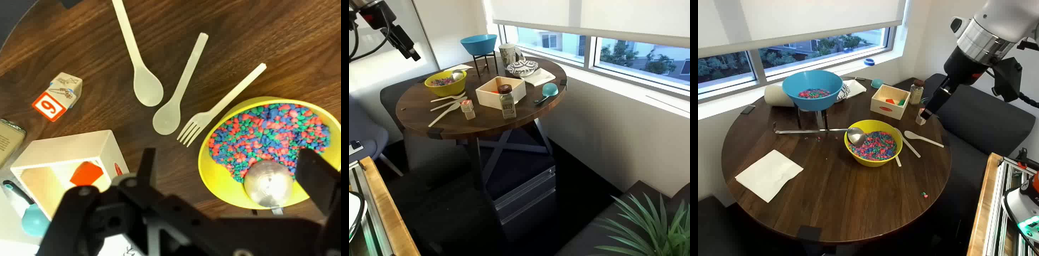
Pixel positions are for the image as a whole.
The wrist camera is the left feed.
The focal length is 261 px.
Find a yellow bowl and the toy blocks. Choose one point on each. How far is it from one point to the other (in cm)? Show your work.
Yellow bowl: pixel (217, 178), depth: about 37.1 cm
Toy blocks: pixel (64, 88), depth: about 31.1 cm
Offset across the image: about 22.5 cm
Depth offset = 37.1 - 31.1 = 6.0 cm
Distance = sqrt(offset across the image^2 + depth offset^2) = sqrt(22.5^2 + 6.0^2) = 23.3 cm
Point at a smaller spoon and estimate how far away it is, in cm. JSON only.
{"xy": [179, 91], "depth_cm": 33.5}
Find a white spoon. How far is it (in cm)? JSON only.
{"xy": [136, 57], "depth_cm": 31.8}
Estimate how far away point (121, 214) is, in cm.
11.4
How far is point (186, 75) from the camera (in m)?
0.32
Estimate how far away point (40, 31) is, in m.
0.31
